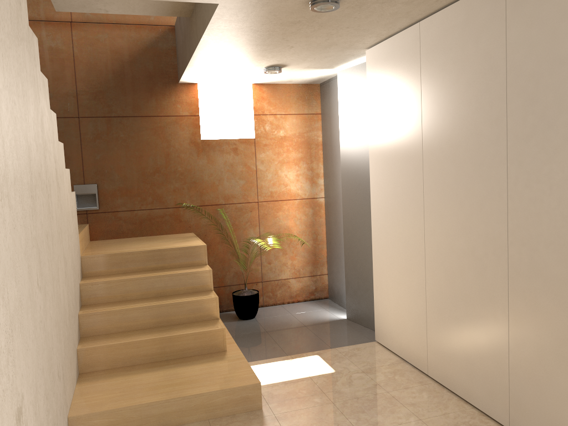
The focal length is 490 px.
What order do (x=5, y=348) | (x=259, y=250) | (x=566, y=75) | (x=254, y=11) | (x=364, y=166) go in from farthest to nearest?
(x=259, y=250) > (x=364, y=166) > (x=254, y=11) > (x=566, y=75) > (x=5, y=348)

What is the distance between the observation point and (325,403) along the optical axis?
321 cm

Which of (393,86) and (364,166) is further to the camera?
(364,166)

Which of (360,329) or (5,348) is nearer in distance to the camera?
(5,348)

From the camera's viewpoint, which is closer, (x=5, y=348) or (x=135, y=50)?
(x=5, y=348)

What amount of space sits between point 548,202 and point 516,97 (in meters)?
0.57

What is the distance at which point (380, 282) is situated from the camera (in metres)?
4.12

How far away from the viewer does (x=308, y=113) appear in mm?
5657

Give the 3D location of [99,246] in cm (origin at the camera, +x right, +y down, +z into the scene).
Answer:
(-175, 31, 466)

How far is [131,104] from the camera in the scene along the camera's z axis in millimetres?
5078

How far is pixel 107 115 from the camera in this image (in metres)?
5.02

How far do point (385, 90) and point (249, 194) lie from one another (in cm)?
219

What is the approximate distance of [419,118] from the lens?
11.2 ft

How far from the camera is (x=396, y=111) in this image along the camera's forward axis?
3688 millimetres

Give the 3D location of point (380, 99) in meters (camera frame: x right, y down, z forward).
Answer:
(0.76, -0.90, 3.91)

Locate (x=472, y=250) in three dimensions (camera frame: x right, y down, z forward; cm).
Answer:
(114, 23, 297)

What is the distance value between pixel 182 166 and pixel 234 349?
7.44ft

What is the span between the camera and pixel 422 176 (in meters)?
3.42

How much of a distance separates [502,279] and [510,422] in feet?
2.64

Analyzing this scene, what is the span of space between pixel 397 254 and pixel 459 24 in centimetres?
170

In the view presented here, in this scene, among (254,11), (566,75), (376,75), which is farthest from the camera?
(376,75)

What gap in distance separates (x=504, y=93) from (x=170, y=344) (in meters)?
2.76

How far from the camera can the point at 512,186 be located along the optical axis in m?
2.62
